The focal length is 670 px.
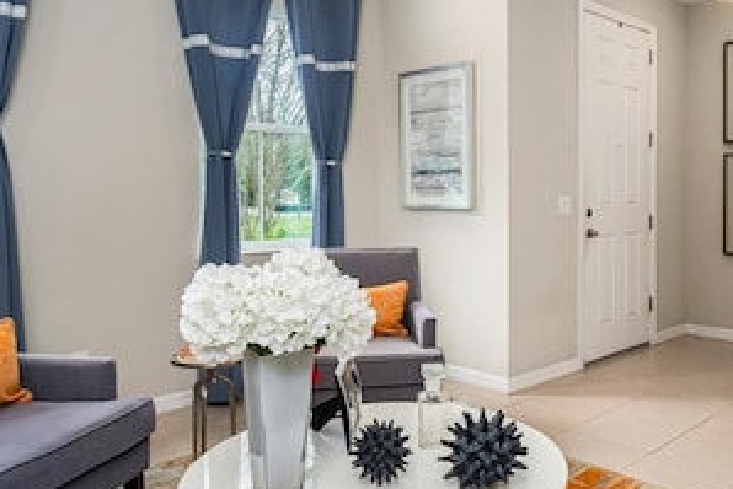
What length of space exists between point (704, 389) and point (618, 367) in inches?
26.7

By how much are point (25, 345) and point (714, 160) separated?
4760 millimetres

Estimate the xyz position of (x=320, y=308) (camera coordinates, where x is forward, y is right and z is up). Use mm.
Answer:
(1707, -92, -150)

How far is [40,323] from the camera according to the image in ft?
12.1

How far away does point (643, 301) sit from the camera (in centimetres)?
492

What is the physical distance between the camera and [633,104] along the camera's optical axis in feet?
15.4

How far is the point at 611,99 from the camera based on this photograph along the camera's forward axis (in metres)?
4.53

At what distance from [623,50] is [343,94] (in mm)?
2062

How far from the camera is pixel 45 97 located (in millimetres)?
3615

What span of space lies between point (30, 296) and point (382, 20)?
8.90ft

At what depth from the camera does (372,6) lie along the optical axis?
4725 millimetres

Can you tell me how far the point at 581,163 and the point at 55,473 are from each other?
3.37 meters

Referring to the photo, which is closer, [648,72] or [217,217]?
[217,217]

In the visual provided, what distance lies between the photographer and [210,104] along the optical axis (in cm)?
396

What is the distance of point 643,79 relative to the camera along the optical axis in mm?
4762

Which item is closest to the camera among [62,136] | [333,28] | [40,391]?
[40,391]

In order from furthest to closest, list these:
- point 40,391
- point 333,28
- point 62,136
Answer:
point 333,28, point 62,136, point 40,391

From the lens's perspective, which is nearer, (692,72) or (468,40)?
(468,40)

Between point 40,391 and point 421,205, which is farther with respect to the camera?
point 421,205

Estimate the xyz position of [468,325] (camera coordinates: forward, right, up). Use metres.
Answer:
(4.25, 0.68, -0.51)

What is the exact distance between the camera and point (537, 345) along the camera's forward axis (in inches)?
163

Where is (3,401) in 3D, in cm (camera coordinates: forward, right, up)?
(265, -119, -52)

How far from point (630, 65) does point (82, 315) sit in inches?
151
